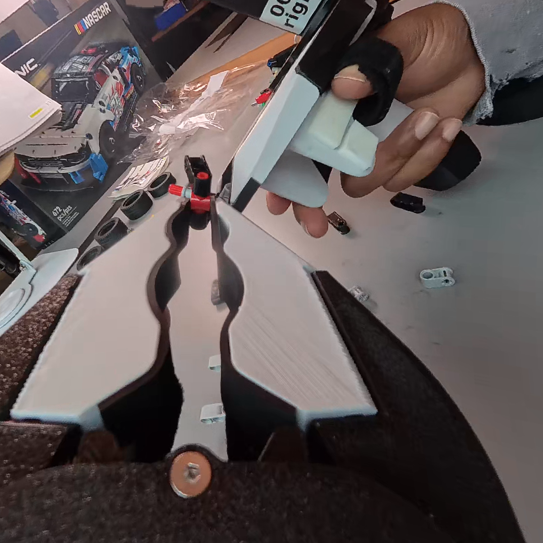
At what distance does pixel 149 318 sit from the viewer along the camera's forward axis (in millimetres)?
79

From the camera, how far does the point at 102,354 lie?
0.070 metres

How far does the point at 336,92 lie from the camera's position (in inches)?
6.72

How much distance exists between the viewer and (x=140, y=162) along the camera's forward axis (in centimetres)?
65.4

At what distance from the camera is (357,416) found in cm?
7.0

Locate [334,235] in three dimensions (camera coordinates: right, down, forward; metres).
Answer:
(0.043, -0.029, 0.285)

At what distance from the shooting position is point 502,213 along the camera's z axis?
23.6 cm

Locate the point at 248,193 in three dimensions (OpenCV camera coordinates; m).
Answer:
(-0.012, -0.034, 0.153)

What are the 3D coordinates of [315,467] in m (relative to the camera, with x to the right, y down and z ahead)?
(0.005, 0.028, 0.057)

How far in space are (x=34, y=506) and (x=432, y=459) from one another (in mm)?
59

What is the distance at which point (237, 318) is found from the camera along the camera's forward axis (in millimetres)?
83

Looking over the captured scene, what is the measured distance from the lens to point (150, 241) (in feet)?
0.337

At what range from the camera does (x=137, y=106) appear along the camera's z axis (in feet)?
2.136
